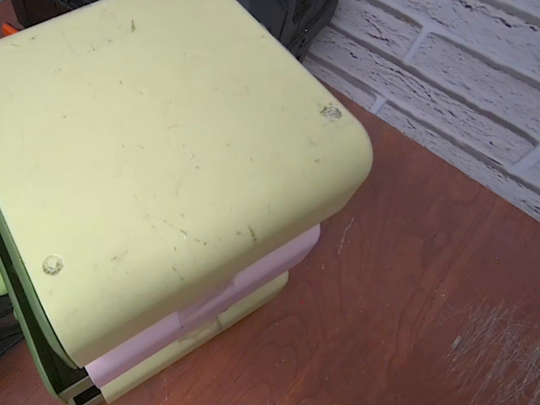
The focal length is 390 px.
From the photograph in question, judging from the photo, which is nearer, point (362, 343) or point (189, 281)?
point (189, 281)

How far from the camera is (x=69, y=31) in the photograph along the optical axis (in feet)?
0.773

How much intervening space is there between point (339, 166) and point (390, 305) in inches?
10.84

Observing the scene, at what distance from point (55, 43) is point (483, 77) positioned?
479 mm

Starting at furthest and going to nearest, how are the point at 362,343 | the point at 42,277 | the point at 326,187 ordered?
the point at 362,343
the point at 326,187
the point at 42,277

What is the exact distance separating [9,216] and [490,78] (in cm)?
53.5

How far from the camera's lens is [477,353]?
0.460 meters

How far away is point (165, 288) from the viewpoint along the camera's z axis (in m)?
0.179

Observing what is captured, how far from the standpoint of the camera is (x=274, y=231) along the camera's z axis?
214 mm

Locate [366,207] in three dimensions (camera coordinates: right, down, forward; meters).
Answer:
(0.106, 0.008, 0.525)

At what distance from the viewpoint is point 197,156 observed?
8.20 inches

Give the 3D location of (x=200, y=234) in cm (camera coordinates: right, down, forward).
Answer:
(-3.4, 1.4, 18.8)

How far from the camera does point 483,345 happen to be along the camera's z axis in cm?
46.7

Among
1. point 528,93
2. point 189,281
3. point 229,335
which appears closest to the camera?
point 189,281

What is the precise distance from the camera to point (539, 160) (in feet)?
1.866

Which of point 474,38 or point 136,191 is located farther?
point 474,38

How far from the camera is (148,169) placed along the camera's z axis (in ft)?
0.647

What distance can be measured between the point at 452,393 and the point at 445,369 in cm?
2.1

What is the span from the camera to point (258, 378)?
0.377 meters

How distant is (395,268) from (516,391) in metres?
0.148

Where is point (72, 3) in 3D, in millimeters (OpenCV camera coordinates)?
(-244, -232, 465)

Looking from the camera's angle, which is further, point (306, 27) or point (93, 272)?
point (306, 27)

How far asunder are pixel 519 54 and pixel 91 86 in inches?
18.36
